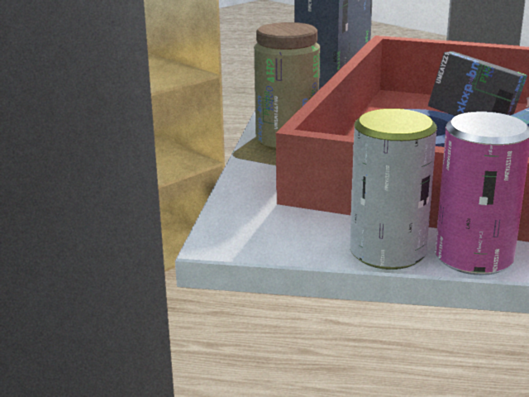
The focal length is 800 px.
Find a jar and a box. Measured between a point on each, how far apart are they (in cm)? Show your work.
Jar: pixel (283, 75), depth ≈ 87.1 cm
Box: pixel (474, 87), depth ≈ 91.8 cm
Difference across the image ≈ 22.1 cm
Depth difference = 91.8 − 87.1 = 4.7 cm
Total distance = √(difference across the image² + depth difference²) = √(22.1² + 4.7²) = 22.6 cm
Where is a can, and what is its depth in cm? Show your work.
Pixel: (482, 192)
Edge pixels: (475, 274), (489, 112)
Size in the image = √((489 − 475)² + (274 − 112)²) = 163 px
Real size ≈ 13.3 cm
Depth = focal length × real size ÷ size in the image = 800 × 13.3 ÷ 163 = 65.3 cm
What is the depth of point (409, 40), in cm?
106.9
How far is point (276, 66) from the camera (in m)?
0.869
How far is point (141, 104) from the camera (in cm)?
124.2
